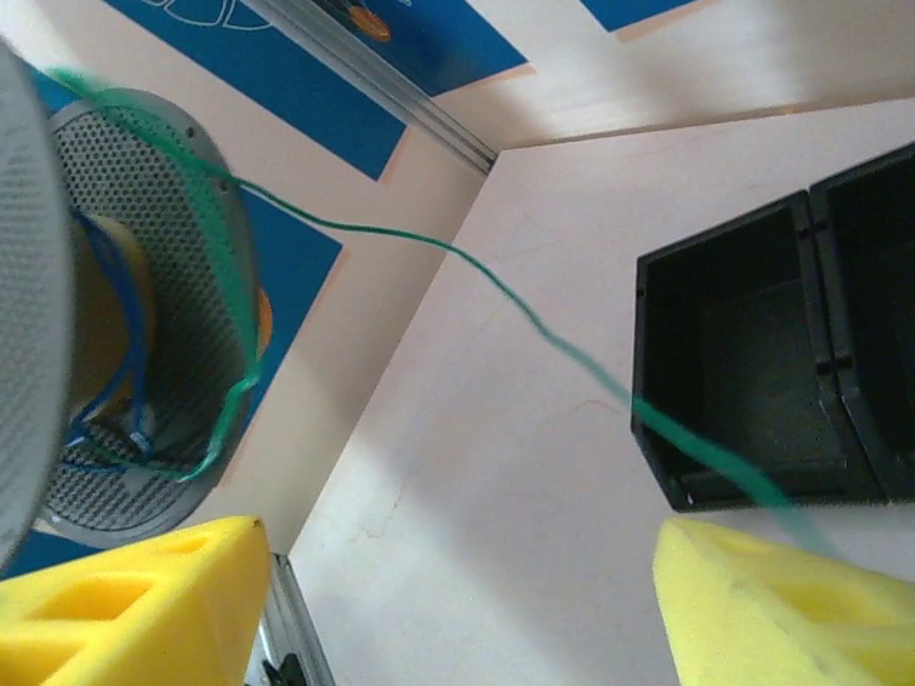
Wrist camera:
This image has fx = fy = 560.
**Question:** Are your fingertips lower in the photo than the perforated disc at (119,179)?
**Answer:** Yes

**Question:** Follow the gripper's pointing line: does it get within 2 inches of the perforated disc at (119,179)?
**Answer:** No

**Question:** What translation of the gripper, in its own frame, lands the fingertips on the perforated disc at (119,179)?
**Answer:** Left by 5.3 inches, up by 1.2 inches and forward by 6.0 inches

